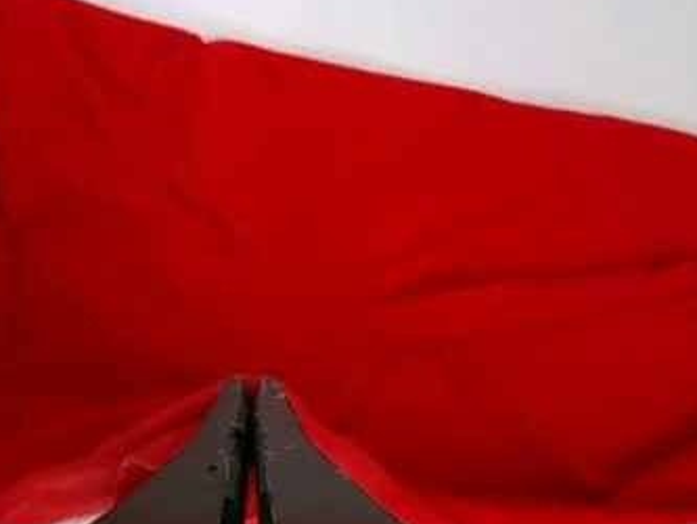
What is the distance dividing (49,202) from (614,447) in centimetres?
32.4

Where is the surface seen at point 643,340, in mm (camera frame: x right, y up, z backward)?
(165, -45, -477)

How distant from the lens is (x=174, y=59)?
42.4 centimetres

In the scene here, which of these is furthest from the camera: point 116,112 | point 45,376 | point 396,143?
point 396,143

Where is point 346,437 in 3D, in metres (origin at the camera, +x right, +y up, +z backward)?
(-0.002, -0.087, -0.407)

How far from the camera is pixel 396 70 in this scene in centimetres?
47.6

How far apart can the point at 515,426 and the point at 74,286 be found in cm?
23.9

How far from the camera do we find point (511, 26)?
0.51 m

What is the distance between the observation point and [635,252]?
1.615 ft

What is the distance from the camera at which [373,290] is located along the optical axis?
0.43 meters

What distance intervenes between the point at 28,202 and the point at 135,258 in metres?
0.06

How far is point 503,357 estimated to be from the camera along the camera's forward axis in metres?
0.45

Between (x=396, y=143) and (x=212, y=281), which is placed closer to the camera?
(x=212, y=281)

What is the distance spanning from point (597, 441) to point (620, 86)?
218 mm

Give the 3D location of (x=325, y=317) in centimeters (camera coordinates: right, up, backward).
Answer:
(-1.2, -2.8, -41.6)

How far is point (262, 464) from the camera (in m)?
0.10

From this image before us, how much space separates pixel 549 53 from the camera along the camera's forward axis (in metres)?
0.51

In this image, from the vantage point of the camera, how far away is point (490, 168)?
475 millimetres

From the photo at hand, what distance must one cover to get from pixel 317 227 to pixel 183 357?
0.10 metres

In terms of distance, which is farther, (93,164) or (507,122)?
(507,122)

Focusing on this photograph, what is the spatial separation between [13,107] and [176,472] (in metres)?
0.34

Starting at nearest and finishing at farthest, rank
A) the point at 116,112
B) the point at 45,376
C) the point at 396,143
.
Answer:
the point at 45,376
the point at 116,112
the point at 396,143

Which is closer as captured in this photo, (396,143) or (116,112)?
(116,112)
